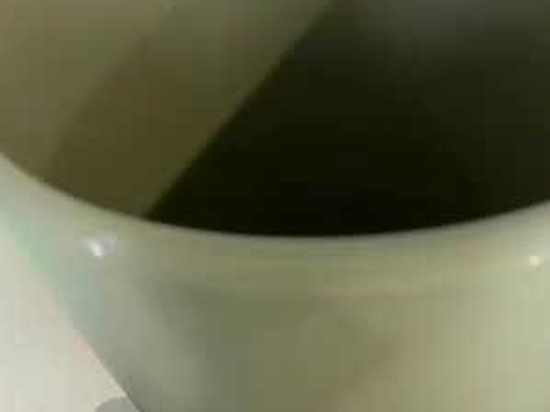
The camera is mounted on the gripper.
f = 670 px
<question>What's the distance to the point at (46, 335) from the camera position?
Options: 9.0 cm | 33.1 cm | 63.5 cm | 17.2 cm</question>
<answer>33.1 cm</answer>
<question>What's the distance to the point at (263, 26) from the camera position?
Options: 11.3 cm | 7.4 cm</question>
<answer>11.3 cm</answer>
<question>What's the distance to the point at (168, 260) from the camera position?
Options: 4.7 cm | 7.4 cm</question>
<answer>4.7 cm</answer>
